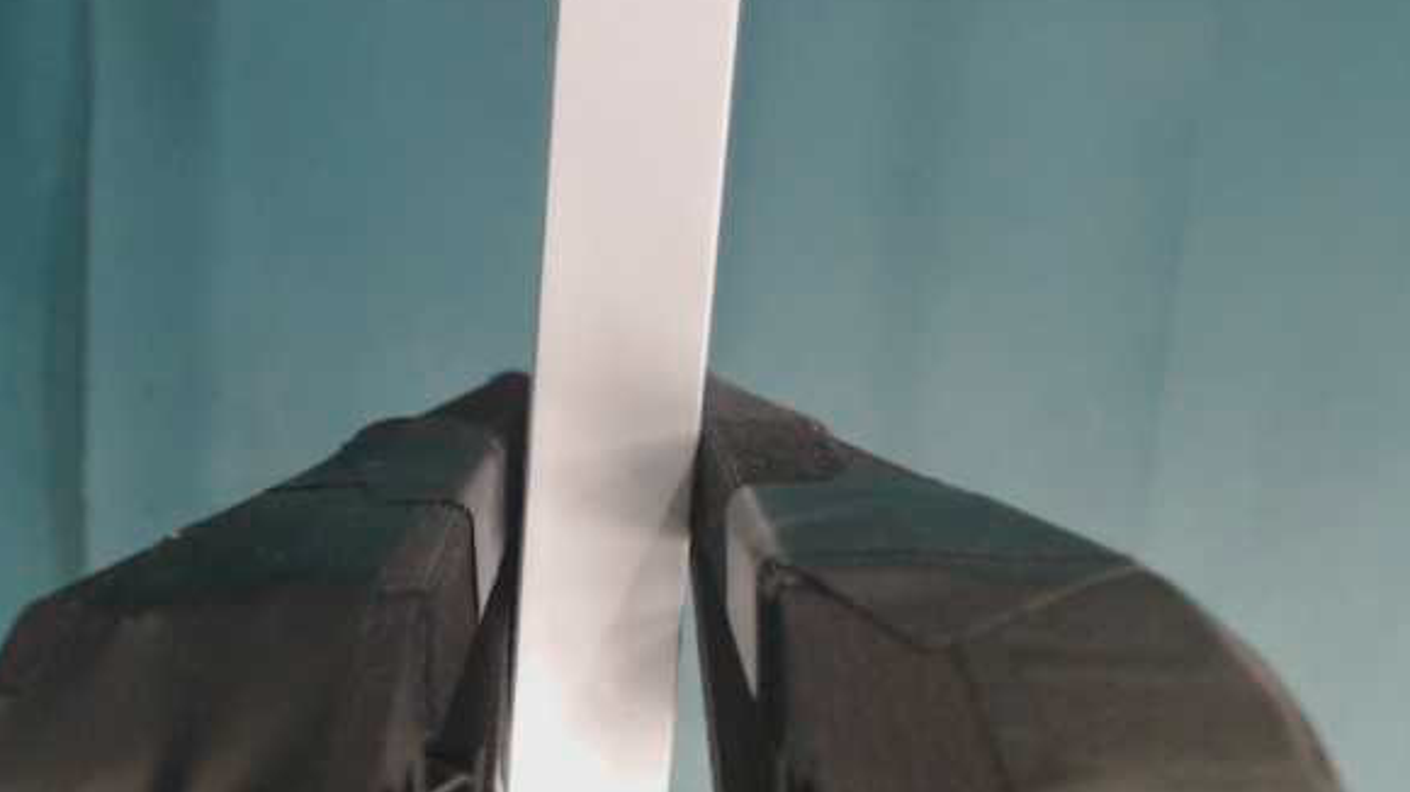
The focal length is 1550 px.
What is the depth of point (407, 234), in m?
0.480
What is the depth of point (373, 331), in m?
0.485
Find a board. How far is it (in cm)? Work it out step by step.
Location: (652, 115)
Endpoints: (540, 295), (710, 306)
Size in the image = √((710 − 540)² + (306 − 295)²) = 170 px
Actual size ≈ 1.5 cm
Distance = focal length × actual size / size in the image = 1550 × 1.5 / 170 = 13.7 cm
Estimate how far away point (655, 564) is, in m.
0.138
